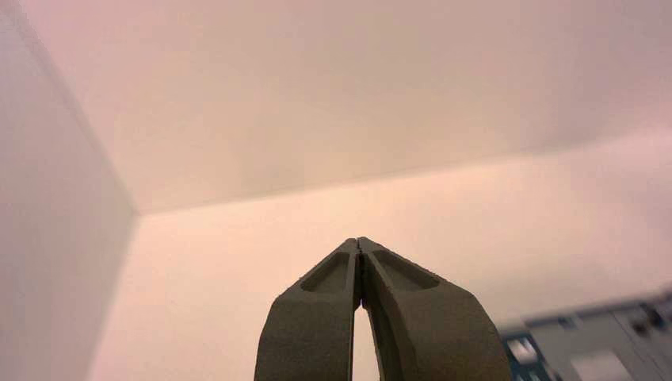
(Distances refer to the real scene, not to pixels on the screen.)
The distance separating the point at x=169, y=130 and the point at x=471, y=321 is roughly 548 millimetres.
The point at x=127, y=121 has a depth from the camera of 504 millimetres.
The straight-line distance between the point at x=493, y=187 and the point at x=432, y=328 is 590 millimetres.
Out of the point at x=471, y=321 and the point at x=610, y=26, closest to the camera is the point at x=471, y=321.
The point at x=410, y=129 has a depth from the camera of 610 millimetres.
